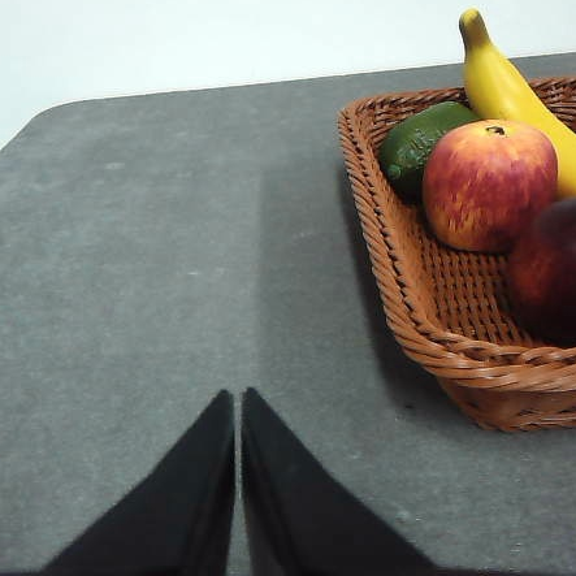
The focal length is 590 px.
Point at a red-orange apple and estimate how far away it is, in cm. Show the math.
Location: (490, 178)
Edges: (490, 120), (490, 251)
Span in the image = 251 − 120 = 131 px
Actual span ≈ 7.2 cm
Distance = focal length × actual span / span in the image = 590 × 7.2 / 131 = 32.4 cm
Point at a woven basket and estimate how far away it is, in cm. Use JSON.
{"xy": [510, 381], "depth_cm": 20.1}
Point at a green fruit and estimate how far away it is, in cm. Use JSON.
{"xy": [406, 147], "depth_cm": 37.4}
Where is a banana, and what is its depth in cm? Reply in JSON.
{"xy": [498, 94], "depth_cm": 38.1}
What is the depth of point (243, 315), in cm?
33.7
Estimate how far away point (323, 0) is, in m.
0.66
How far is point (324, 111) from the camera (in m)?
0.61
